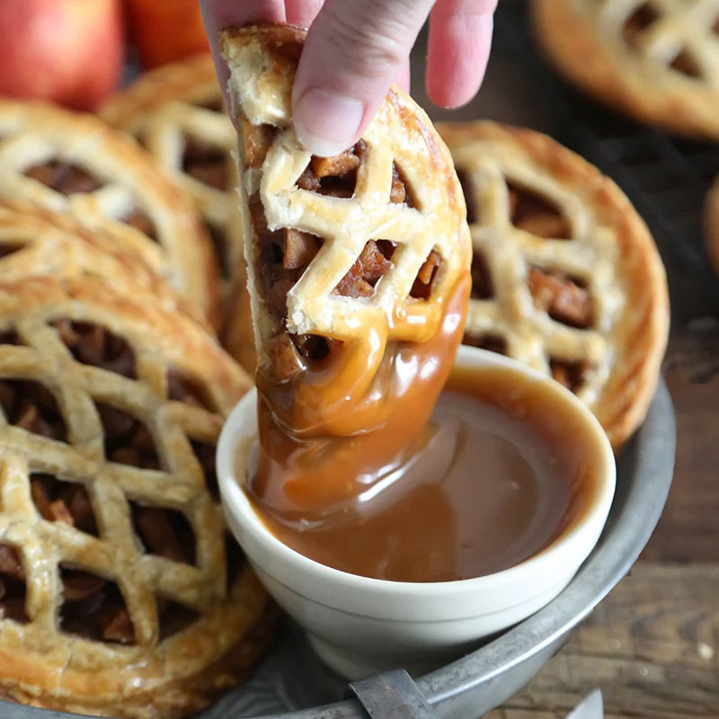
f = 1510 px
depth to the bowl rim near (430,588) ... 30.4 cm
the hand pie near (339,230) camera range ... 29.3 cm
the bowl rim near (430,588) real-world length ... 8.1 cm
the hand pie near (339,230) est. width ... 4.4 cm
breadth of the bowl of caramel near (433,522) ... 7.9 cm
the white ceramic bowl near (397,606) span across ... 7.0 cm
